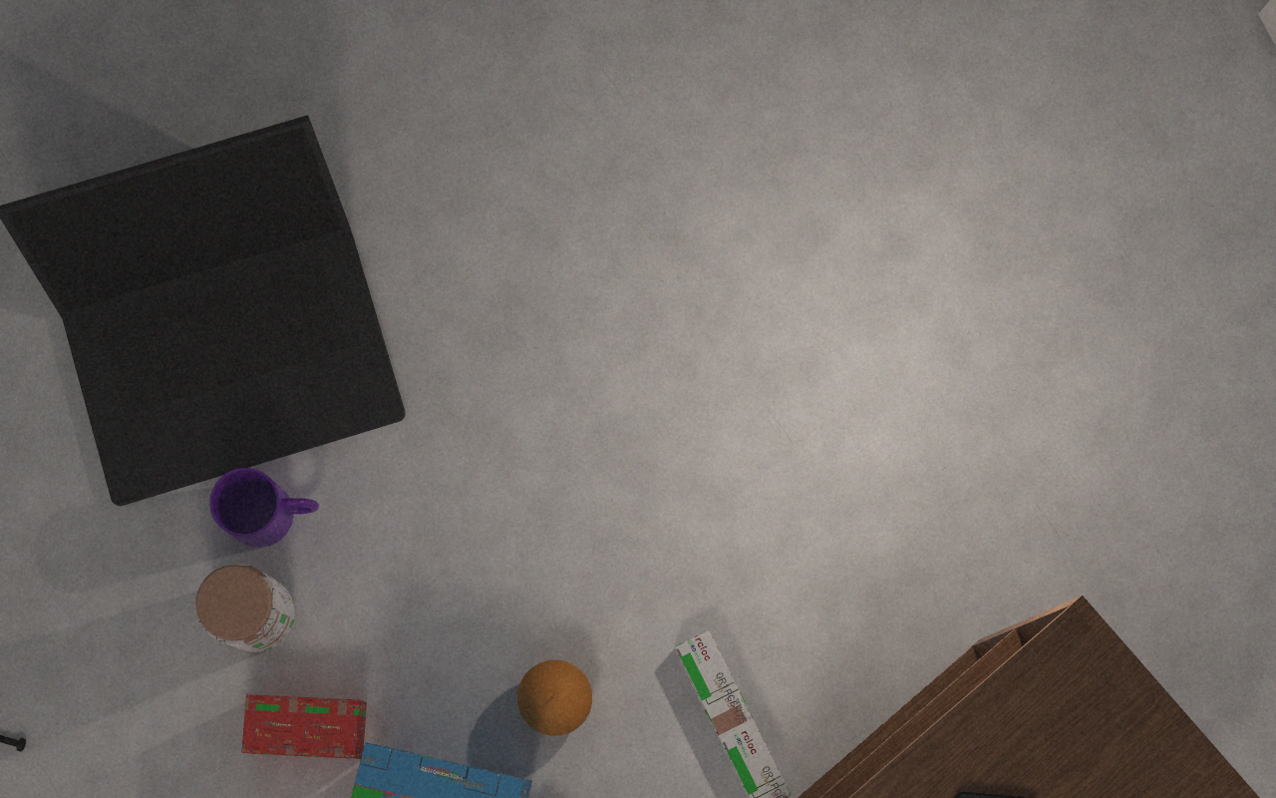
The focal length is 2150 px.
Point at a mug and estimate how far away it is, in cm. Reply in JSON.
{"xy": [255, 507], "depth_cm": 247.7}
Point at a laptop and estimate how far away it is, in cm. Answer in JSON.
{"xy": [211, 308], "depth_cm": 251.1}
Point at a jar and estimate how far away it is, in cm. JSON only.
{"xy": [244, 607], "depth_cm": 230.7}
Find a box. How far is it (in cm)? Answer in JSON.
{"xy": [731, 718], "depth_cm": 240.3}
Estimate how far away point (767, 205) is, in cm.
255.0
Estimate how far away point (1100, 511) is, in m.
2.487
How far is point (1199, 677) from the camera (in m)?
2.454
